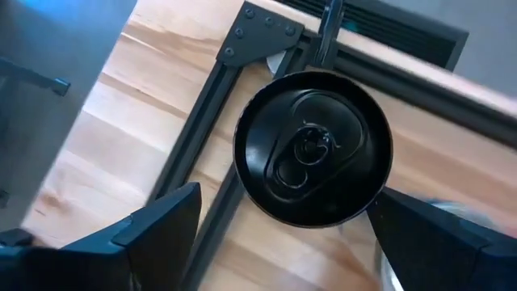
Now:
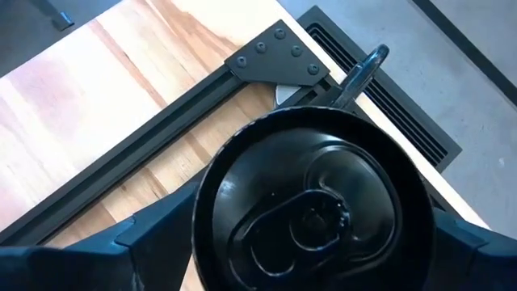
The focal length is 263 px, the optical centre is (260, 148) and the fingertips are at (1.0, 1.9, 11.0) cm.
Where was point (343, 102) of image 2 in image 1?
[326, 46]
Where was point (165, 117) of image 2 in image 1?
[192, 124]
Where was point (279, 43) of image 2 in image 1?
[253, 21]
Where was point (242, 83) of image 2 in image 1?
[238, 69]
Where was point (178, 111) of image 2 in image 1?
[199, 115]
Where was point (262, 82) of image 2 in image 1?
[253, 61]
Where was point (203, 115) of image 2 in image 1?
[219, 108]
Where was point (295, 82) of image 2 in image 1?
[280, 49]
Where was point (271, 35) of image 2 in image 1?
[243, 18]
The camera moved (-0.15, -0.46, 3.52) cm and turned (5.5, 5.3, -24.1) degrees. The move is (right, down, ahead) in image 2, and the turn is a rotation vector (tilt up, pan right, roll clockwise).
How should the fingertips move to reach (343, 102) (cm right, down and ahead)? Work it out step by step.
Match in image 1: (326, 46)
Lens distortion: small
Corrected for the turn = (326, 46) rotated by (-5.5, -5.3, 24.1) degrees = (329, 104)
Parallax in x = 329 - 343 = -14 px
Pixels from centre = 329 - 260 = 69 px
Depth = (focal length * move right - pixels from centre * move ahead) / parallax = (263 * (-0.15) - 69 * 3.52) / (-14) = (-39.45 - 242.88) / (-14) = -282.33 / (-14) = 20.2 cm
Right of the camera = (x - centre x) * depth / focal length = (343 - 260) * 20.2 / 263 = 6.4 cm
Down from the camera = (y - centre y) * depth / focal length = (102 - 148) * 20.2 / 263 = -3.5 cm
From the fingertips = (right, down, depth) - fingertips = (6.4, -3.5, 20.2) - (1.0, 1.9, 11.0) = (5.4, -5.4, 9.2) cm
Between the fingers? no
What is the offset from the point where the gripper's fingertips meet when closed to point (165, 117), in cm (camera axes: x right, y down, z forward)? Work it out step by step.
Match in image 1: (192, 124)
Lens distortion: small
Corrected for the turn = (192, 124) rotated by (-5.5, -5.3, 24.1) degrees = (178, 117)
Parallax in x = 178 - 165 = 13 px
Pixels from centre = 178 - 260 = -82 px
Depth = (focal length * move right - pixels from centre * move ahead) / parallax = (263 * (-0.15) - (-82) * 3.52) / 13 = (-39.45 - (-288.64)) / 13 = 249.19 / 13 = 19.2 cm
Right of the camera = (x - centre x) * depth / focal length = (165 - 260) * 19.2 / 263 = -6.9 cm
Down from the camera = (y - centre y) * depth / focal length = (117 - 148) * 19.2 / 263 = -2.3 cm
From the fingertips = (right, down, depth) - fingertips = (-6.9, -2.3, 19.2) - (1.0, 1.9, 11.0) = (-7.9, -4.2, 8.2) cm
Between the fingers? no
